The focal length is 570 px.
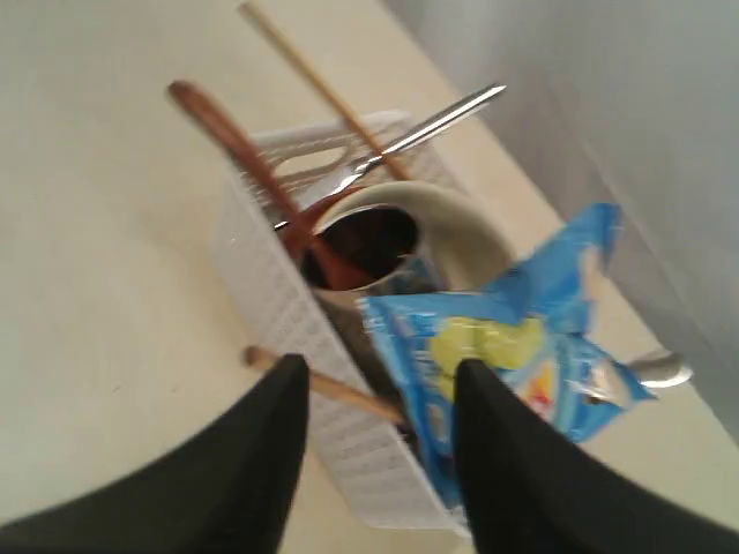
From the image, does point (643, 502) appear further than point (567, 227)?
No

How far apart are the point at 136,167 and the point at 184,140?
4.1cm

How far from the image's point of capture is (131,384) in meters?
0.288

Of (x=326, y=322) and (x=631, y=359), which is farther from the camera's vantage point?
(x=631, y=359)

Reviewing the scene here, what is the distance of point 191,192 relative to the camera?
1.192 feet

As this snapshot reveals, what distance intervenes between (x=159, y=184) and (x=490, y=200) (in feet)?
0.912

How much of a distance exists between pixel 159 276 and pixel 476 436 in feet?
0.868

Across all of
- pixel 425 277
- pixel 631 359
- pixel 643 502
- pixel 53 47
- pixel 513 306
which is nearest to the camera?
pixel 643 502

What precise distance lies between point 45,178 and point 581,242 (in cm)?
28.7

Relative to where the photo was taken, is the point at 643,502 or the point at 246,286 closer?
the point at 643,502

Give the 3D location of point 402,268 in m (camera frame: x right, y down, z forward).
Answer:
(0.016, 0.007, 0.269)

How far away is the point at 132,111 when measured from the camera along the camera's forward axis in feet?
1.228

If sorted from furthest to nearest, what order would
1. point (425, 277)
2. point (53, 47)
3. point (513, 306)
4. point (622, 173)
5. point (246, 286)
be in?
1. point (622, 173)
2. point (53, 47)
3. point (246, 286)
4. point (425, 277)
5. point (513, 306)

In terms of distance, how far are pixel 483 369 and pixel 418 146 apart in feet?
0.937

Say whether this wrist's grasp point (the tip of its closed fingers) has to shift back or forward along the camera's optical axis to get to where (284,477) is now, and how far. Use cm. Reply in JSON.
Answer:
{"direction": "back", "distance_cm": 2.4}

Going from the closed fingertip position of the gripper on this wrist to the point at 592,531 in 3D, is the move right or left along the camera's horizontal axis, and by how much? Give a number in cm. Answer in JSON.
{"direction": "right", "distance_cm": 2.2}

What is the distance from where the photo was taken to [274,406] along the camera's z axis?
0.300ft

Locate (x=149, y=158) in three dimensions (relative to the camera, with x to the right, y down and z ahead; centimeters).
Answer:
(-13.9, -6.0, 36.2)

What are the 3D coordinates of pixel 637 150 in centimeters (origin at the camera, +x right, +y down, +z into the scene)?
(35.5, -13.6, 75.6)

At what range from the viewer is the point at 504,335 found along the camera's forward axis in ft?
0.738

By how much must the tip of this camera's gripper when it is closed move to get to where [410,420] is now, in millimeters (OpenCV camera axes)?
(16, 37, 122)

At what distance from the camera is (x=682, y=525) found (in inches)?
2.41

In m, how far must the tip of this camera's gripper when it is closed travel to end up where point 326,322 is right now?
0.143

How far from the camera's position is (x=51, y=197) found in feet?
1.049

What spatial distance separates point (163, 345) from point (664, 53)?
0.670m

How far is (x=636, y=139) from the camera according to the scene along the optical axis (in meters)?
0.751

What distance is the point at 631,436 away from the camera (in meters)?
0.439
